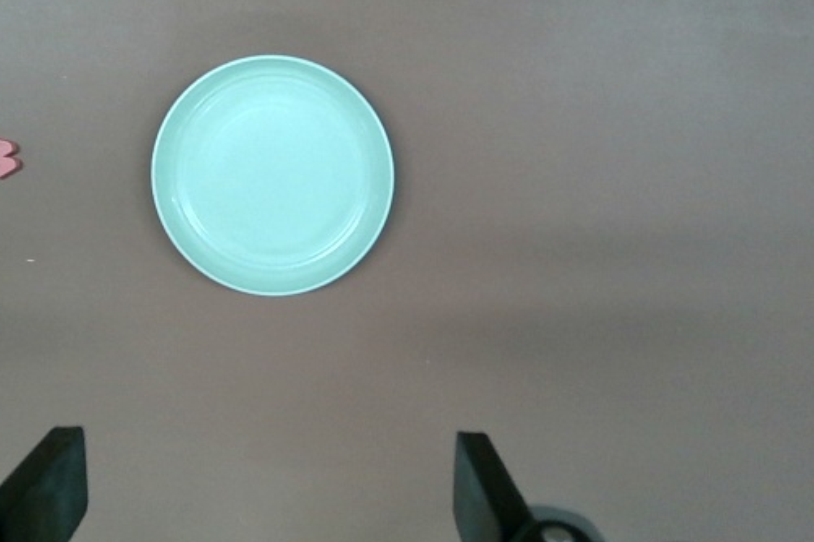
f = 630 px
I'd like to know the width of the blue plate.
(1) 378 mm
(2) 197 mm
2

What is the depth value of the blue plate?
(1) 352 mm
(2) 531 mm
(3) 803 mm
(4) 1214 mm
2

